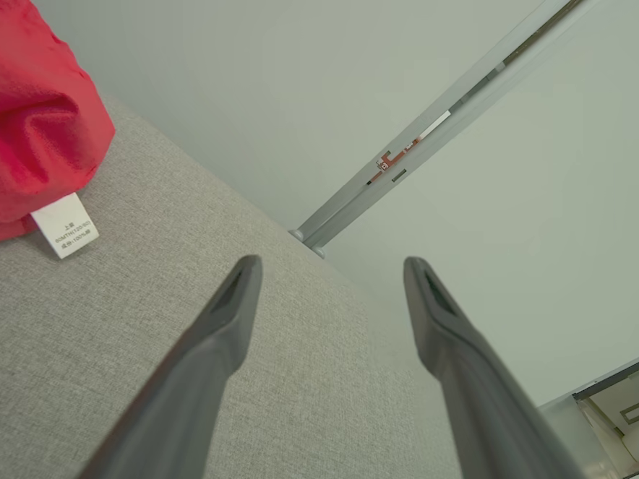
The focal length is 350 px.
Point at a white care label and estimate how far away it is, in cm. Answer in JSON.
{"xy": [63, 219], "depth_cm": 20.1}
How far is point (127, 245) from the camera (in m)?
0.251
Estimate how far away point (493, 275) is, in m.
0.861
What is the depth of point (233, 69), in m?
0.618
